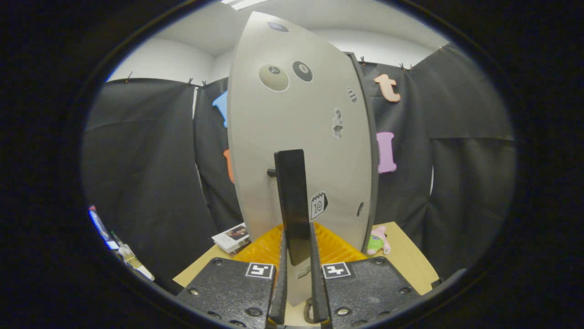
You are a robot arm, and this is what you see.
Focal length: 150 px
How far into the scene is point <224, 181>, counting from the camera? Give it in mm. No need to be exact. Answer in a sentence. The estimated depth of point <224, 181> from the camera is 945 millimetres.
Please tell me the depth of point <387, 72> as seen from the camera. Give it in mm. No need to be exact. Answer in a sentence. From the lens, point <387, 72> is about 751 millimetres away.
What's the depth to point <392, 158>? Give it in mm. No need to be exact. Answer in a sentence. From the look of it, point <392, 158> is 868 millimetres from the camera.
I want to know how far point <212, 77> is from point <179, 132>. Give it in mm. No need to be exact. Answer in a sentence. The distance of point <212, 77> from point <179, 132> is about 789 millimetres.
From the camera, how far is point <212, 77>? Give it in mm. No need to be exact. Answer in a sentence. From the look of it, point <212, 77> is 1050 millimetres from the camera.
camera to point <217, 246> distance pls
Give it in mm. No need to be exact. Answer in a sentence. From the lens, point <217, 246> is about 676 millimetres away.
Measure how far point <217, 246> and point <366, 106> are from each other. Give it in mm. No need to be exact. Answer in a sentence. Point <366, 106> lies at a distance from point <217, 246> of about 1075 millimetres.
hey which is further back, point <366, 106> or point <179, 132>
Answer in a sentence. Of the pair point <366, 106> and point <179, 132>, the one farther out is point <179, 132>.
